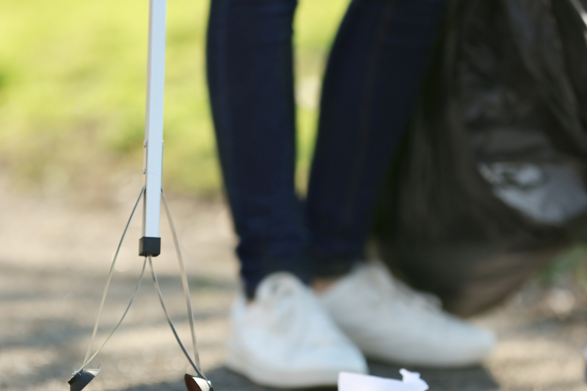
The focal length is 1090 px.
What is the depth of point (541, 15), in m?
1.202
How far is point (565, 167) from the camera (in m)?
1.293
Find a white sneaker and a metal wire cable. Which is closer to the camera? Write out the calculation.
White sneaker: pixel (401, 321), depth ≈ 142.6 cm
Metal wire cable: pixel (106, 289), depth ≈ 93.8 cm
Comparison: 93.8 < 142.6
Closer: metal wire cable
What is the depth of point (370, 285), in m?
1.446
